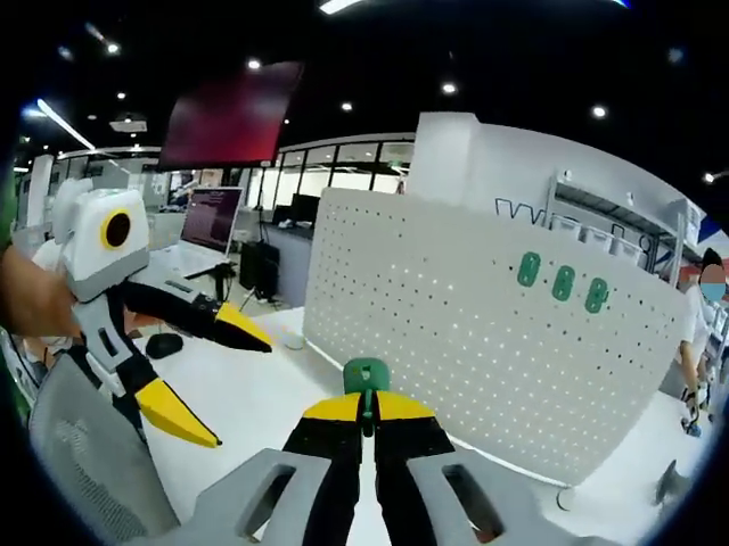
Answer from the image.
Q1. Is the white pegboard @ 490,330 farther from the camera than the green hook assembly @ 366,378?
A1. yes

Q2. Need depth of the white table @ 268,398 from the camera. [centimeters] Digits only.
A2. 36.8

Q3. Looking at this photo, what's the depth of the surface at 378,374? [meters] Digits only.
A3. 0.123

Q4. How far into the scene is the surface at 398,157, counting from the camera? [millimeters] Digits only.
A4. 3502

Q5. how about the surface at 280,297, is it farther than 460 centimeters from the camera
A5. no

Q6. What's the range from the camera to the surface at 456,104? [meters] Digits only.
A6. 2.328

